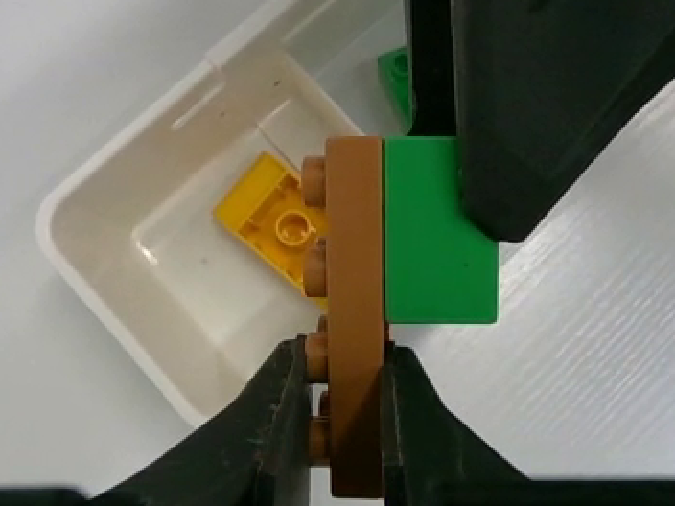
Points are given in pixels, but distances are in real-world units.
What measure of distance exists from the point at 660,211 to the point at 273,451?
9.53 inches

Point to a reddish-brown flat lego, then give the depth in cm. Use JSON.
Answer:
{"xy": [351, 317], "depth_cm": 12.5}

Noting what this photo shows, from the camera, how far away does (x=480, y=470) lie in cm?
8.2

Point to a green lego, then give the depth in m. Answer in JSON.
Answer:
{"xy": [440, 230], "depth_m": 0.121}

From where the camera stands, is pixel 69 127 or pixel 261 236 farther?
pixel 69 127

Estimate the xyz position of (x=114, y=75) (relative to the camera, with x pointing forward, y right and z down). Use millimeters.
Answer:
(313, -91, -72)

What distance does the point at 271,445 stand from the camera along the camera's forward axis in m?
0.09

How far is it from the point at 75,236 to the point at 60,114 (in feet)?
0.25

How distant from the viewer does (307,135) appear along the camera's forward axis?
300mm

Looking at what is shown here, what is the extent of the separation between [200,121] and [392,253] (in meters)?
0.17

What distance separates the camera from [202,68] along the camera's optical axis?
9.79 inches

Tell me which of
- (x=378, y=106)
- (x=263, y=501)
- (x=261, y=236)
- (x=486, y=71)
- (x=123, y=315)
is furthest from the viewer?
(x=378, y=106)

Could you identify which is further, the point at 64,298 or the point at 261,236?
the point at 64,298

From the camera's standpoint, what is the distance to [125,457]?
0.960 ft

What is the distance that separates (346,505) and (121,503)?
224 mm

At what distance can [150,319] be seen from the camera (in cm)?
26.7

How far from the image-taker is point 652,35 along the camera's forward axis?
0.11m

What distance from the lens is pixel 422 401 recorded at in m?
0.11

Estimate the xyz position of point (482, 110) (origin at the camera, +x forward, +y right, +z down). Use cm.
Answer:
(11.0, 2.1, -2.1)
